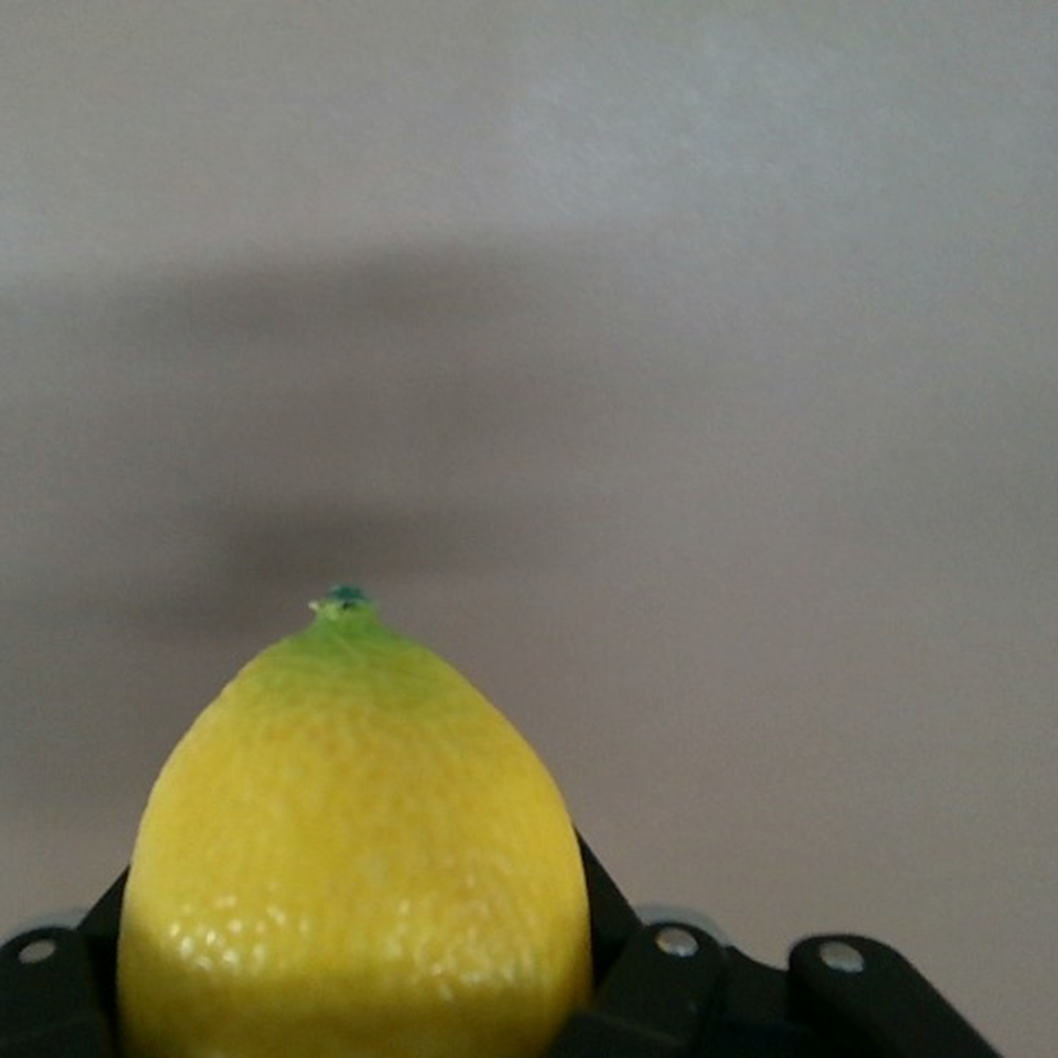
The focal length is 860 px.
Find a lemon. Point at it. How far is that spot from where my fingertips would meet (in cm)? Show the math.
Where the fingertips would meet: pixel (372, 843), depth ≈ 16.4 cm
Lemon: pixel (358, 882), depth ≈ 9.2 cm
Ahead = object depth − fingertip depth = 9.2 − 16.4 = -7.2 cm
Right of the fingertips ≈ 0.3 cm
Down from the fingertips ≈ -2.2 cm
Straight-line distance = √(ahead² + right² + down²) = √((-7.2)² + 0.3² + (-2.2)²) = 7.5 cm
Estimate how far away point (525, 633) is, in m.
0.391
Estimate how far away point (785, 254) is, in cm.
32.7
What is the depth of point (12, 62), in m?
0.336
